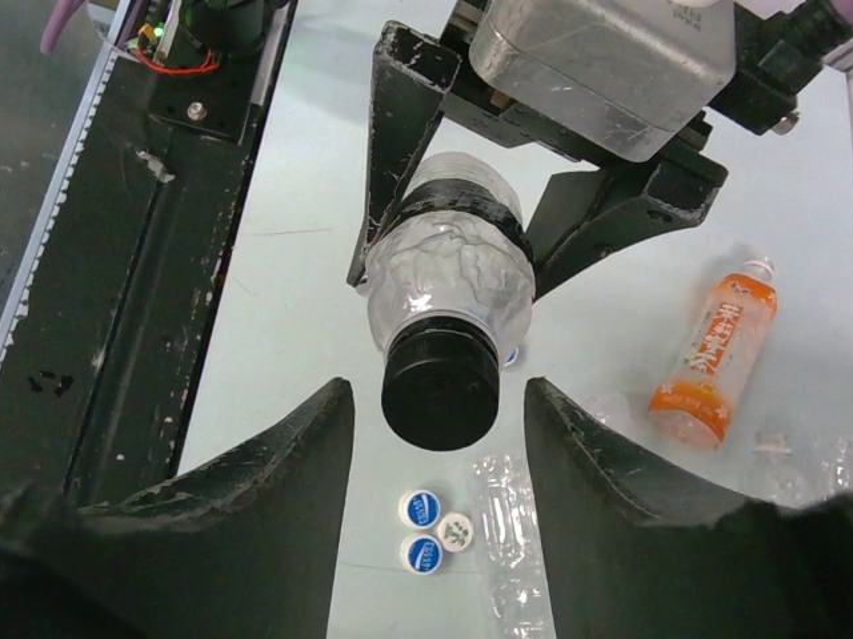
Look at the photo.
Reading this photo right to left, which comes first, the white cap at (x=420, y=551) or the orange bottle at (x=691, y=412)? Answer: the orange bottle
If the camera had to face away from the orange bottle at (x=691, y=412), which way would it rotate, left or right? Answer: left
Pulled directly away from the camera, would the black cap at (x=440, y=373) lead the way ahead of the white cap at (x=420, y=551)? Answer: no
